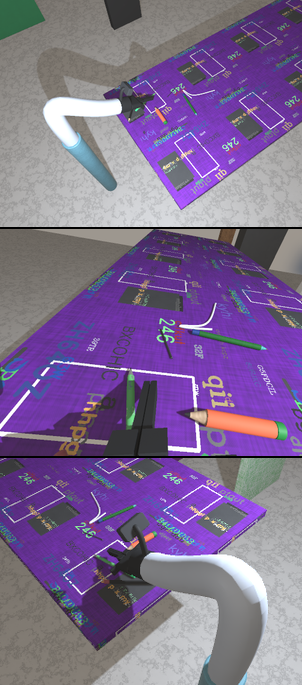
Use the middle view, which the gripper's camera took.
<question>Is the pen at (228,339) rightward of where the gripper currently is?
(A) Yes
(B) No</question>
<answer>A</answer>
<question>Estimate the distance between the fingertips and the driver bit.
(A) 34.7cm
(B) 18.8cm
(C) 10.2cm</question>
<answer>C</answer>
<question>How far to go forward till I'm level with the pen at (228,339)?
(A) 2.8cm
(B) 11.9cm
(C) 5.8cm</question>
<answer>B</answer>
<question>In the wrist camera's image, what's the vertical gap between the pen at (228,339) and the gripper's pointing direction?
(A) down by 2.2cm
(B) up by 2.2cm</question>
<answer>B</answer>
